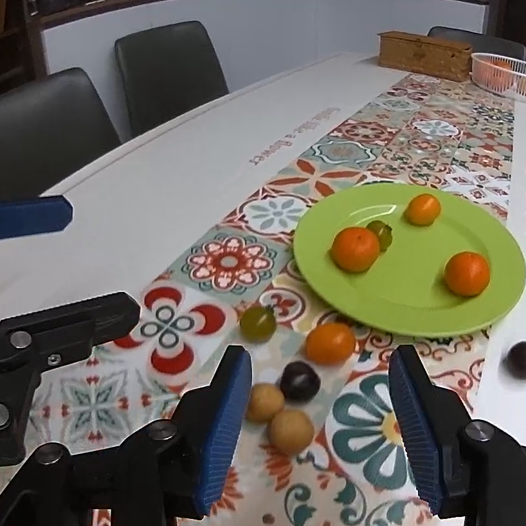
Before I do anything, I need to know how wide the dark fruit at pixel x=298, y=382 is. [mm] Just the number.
26
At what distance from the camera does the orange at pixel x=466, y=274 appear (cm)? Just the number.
31.1
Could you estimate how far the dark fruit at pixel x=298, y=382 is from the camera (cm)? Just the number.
24.4
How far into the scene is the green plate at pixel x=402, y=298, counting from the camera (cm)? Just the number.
32.9
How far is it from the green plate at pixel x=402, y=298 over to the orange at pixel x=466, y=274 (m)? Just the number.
0.058
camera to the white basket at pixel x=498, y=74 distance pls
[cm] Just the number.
85.5
